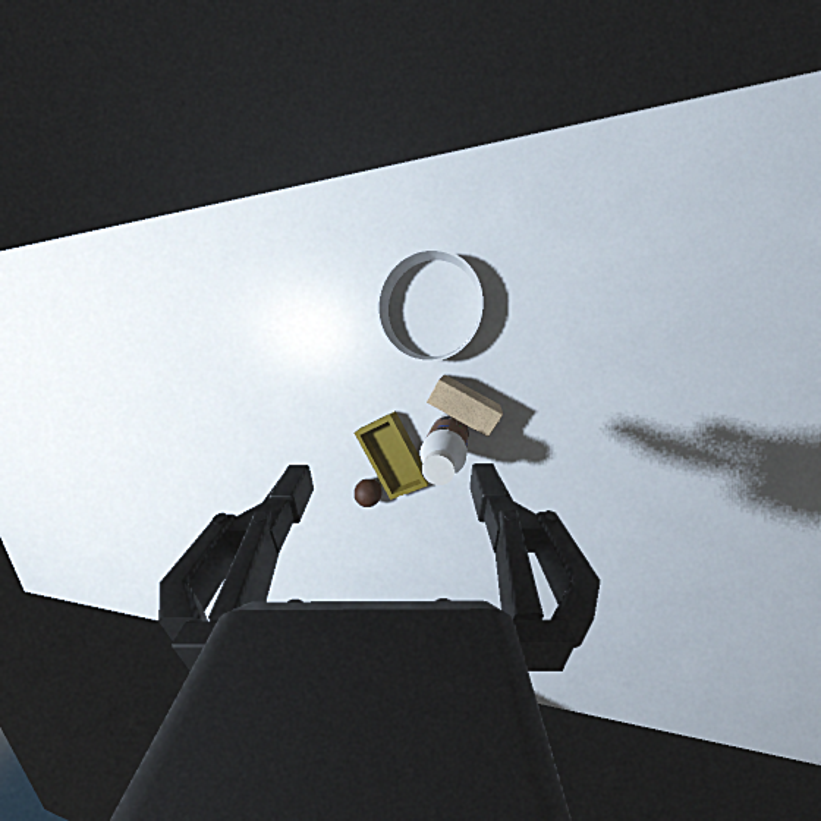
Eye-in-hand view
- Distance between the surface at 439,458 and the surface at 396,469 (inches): 6.1
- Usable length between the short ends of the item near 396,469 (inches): 3.7
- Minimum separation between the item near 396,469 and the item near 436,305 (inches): 3.1
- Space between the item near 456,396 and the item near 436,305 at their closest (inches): 0.8
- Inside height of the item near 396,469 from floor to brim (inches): 0.7
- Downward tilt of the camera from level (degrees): 71
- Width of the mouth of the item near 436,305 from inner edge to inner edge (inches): 4.5
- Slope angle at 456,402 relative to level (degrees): 0
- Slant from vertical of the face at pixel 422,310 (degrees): 90
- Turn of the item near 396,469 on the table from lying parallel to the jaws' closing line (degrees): 62
